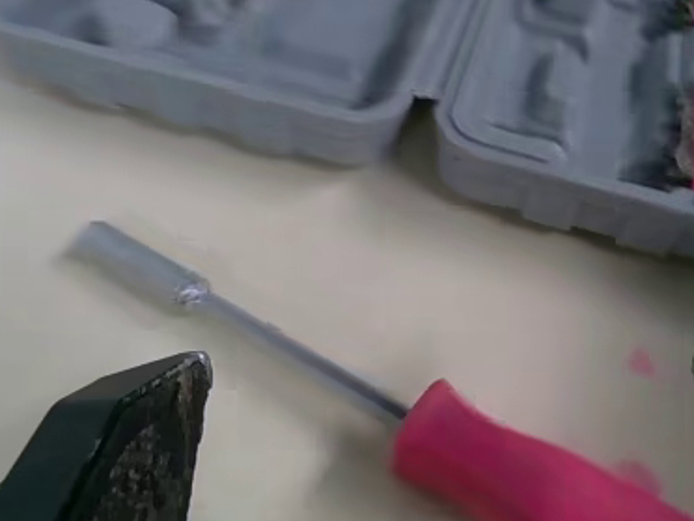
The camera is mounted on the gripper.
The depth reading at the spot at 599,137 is 200 mm.
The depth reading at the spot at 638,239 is 183 mm.
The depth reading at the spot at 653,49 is 233 mm.
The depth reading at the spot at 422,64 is 211 mm.
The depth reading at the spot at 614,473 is 141 mm.
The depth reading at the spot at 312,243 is 174 mm.
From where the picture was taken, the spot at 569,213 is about 183 mm away.
